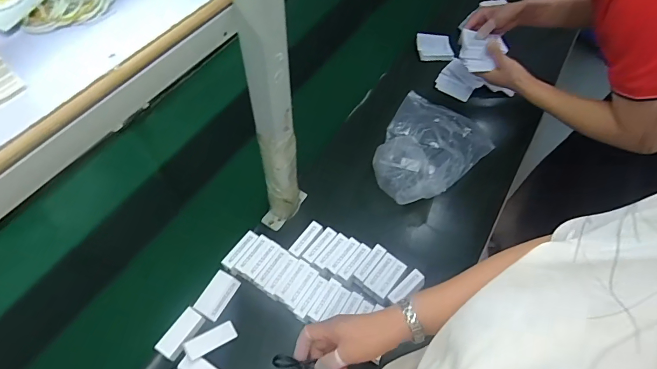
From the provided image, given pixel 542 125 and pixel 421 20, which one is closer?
pixel 542 125

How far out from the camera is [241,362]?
0.60 metres

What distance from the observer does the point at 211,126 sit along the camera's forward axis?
0.93 metres

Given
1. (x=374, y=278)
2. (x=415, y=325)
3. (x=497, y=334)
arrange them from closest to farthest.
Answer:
(x=497, y=334), (x=415, y=325), (x=374, y=278)

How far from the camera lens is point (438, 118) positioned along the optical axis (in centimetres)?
81.9

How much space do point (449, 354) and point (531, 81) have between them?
1.979 feet

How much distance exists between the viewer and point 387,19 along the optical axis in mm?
1437

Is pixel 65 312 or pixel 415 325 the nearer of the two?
pixel 415 325

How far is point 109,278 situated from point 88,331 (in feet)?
0.37

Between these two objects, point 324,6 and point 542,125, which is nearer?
point 542,125

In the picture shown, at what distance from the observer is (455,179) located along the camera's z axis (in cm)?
79.7

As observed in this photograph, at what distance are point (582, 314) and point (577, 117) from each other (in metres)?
0.55

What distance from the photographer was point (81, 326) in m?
0.79

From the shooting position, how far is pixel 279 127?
531 millimetres

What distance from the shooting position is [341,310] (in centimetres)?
62.1

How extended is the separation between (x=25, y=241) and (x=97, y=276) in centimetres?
21.2

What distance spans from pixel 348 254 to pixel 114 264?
1.809ft

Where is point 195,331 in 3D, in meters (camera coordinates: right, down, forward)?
(-0.216, 0.239, 0.615)

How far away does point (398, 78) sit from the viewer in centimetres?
106.2

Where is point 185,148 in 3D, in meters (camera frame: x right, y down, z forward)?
(-0.361, -0.092, 0.953)

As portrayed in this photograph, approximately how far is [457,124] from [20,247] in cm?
103.1

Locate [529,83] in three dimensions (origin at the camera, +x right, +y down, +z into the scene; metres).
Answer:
(0.392, -0.198, 0.736)

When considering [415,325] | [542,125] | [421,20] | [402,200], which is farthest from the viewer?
[421,20]
